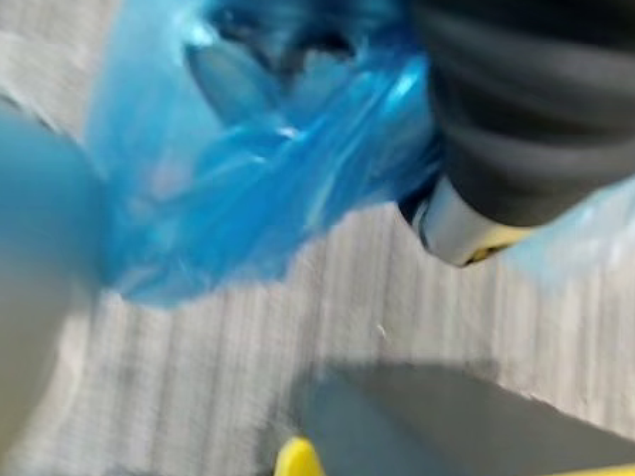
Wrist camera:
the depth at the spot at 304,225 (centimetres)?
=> 10
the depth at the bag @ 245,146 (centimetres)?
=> 9
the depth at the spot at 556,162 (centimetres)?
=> 6
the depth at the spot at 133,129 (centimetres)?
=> 10
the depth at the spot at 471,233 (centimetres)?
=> 9
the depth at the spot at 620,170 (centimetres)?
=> 6
